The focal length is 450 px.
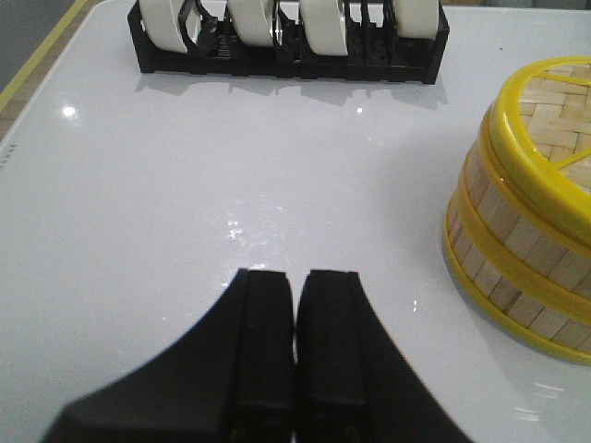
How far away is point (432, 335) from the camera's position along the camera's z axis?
375mm

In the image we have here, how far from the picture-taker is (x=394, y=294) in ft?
1.312

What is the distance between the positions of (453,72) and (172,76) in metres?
0.388

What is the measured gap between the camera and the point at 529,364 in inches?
14.20

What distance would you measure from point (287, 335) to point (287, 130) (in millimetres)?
470

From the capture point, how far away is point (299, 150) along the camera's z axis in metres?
0.524

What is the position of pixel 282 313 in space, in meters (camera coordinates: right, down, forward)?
(-0.003, 0.024, 0.098)

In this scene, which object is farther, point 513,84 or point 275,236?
point 275,236

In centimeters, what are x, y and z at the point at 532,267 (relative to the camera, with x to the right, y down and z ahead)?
(16.8, 4.7, 32.5)

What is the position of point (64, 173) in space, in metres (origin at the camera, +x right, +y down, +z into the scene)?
(-0.250, -0.029, 0.492)

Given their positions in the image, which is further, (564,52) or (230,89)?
(564,52)

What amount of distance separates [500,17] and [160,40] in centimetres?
53.4

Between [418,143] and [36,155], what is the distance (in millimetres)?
436

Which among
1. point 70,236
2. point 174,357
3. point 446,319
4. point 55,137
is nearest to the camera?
point 174,357

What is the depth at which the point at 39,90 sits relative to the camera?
59.1cm

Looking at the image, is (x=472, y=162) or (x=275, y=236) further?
(x=275, y=236)

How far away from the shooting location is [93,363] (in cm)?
35.6

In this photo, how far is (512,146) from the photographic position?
31.4cm

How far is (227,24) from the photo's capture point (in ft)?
2.144

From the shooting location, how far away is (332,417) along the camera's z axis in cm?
7.5

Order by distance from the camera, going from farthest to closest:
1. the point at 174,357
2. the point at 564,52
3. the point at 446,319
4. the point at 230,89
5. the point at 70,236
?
the point at 564,52 → the point at 230,89 → the point at 70,236 → the point at 446,319 → the point at 174,357

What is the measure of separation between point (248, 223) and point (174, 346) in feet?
1.211

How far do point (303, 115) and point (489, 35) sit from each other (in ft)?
1.150
